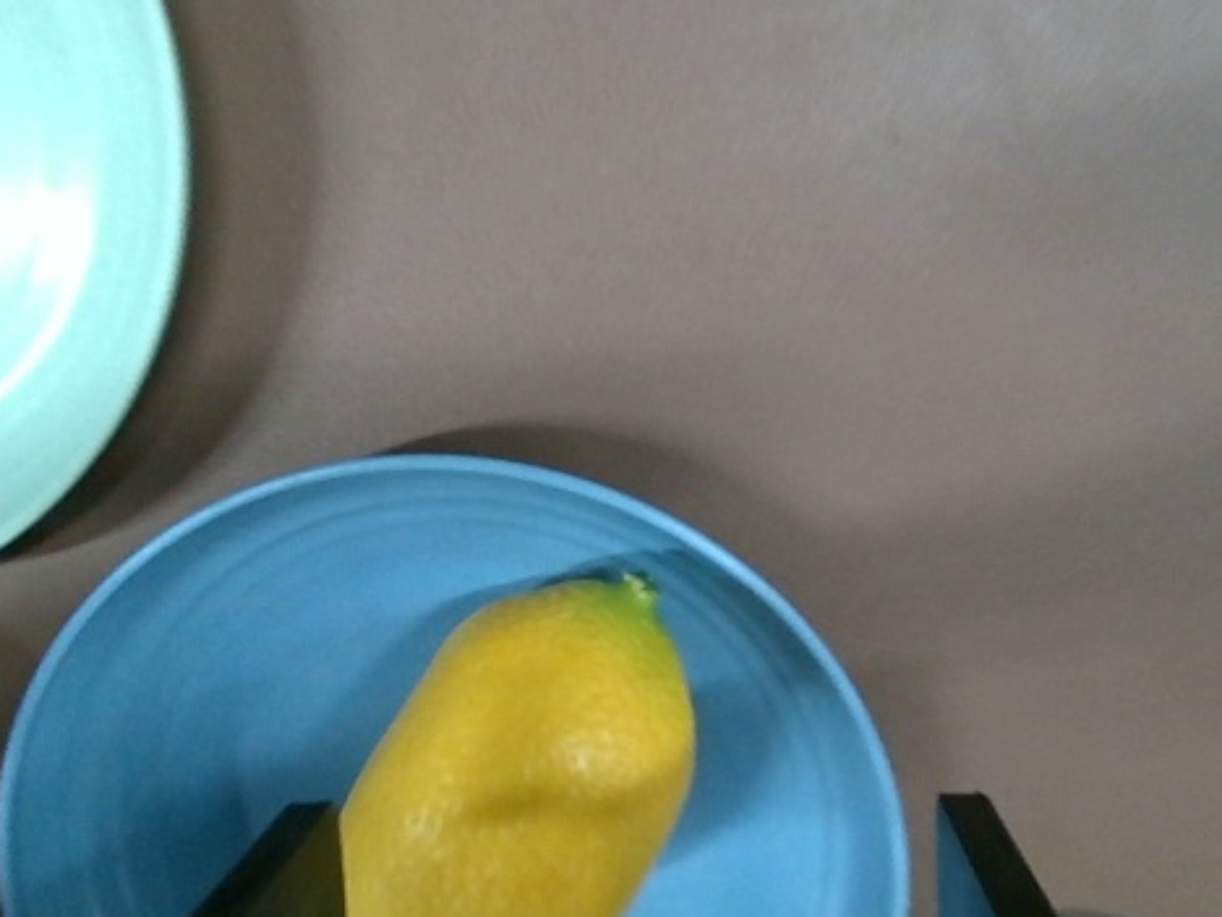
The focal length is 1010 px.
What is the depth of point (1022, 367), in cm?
21.7
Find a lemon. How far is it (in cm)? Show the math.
Pixel: (523, 792)
Opposite edges: (403, 708), (654, 864)
Apparent span = √((654 − 403)² + (864 − 708)²) = 296 px
Physical span ≈ 5.6 cm
Distance = focal length × physical span ÷ apparent span = 1010 × 5.6 ÷ 296 = 19.1 cm
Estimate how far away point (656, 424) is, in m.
0.22
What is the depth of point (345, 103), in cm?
20.6
